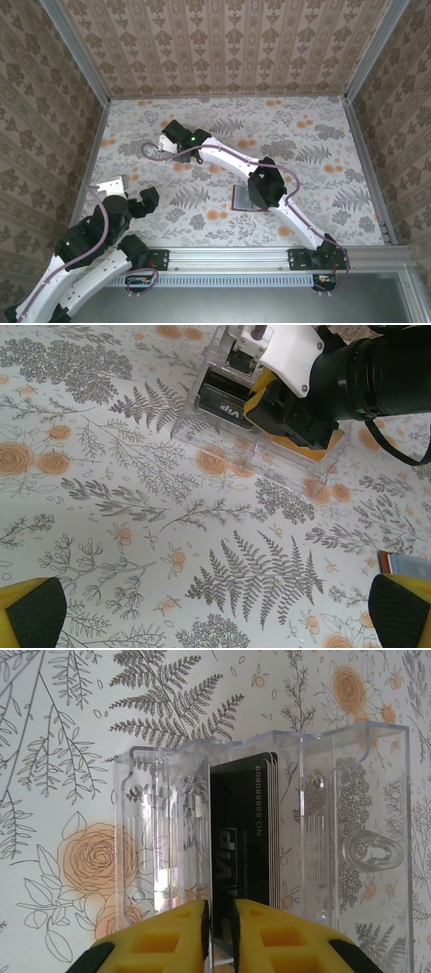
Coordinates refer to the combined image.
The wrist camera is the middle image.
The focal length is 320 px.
- Tell me the gap between the fingertips and the card holder seen at (226, 400).
- 12.2 in
